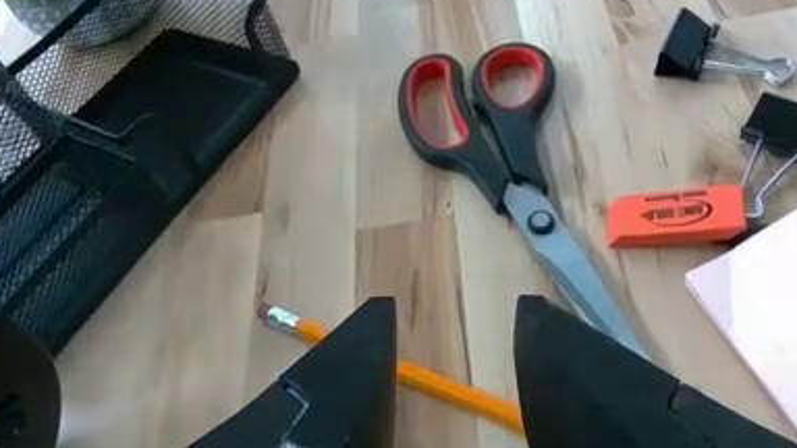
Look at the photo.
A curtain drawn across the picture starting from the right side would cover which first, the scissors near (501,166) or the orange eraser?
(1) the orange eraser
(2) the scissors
1
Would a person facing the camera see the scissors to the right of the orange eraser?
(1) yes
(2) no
1
